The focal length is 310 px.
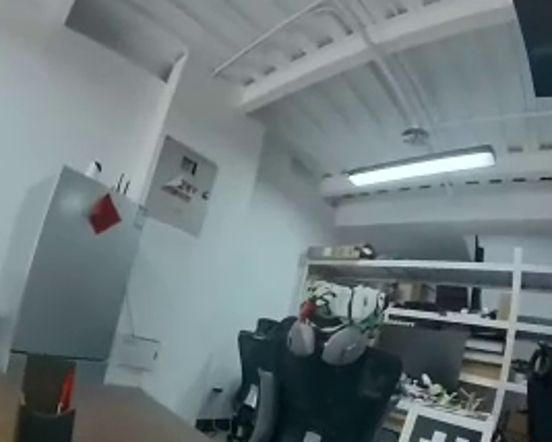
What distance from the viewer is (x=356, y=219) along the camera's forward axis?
4.030 metres

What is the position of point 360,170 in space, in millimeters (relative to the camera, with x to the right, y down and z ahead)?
(763, -466, 2927)

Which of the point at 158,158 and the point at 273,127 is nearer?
the point at 158,158

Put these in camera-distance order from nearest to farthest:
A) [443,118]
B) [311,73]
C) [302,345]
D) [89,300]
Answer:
[302,345] → [89,300] → [311,73] → [443,118]

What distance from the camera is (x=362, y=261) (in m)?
3.045

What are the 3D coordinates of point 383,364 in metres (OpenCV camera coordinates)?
(0.410, 0.500, 1.056)

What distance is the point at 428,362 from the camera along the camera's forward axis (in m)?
2.014

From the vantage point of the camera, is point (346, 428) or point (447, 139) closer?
point (346, 428)

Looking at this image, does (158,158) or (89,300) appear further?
(158,158)

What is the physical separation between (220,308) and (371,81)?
7.035 ft

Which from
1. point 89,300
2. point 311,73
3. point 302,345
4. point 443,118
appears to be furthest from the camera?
point 443,118

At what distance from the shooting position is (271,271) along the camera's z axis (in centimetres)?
307.1

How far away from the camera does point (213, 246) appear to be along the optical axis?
2.348 metres

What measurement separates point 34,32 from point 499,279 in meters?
3.945

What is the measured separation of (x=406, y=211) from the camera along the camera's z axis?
366.9 cm

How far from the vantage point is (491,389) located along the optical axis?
6.325ft

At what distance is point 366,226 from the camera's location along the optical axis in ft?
12.857

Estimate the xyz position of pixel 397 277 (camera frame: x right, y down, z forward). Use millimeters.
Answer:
(1250, 536, 3146)

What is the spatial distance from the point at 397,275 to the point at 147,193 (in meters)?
2.433

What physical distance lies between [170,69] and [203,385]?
8.583ft

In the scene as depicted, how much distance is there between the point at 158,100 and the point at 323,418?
2.365 m

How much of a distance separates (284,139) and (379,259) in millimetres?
1540

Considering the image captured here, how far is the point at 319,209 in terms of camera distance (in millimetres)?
3882
